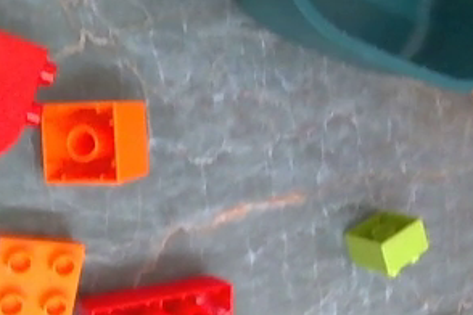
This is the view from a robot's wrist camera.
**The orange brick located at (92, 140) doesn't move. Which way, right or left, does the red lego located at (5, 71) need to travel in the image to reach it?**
right

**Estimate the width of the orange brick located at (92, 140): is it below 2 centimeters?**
nope

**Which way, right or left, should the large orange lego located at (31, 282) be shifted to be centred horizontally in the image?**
right

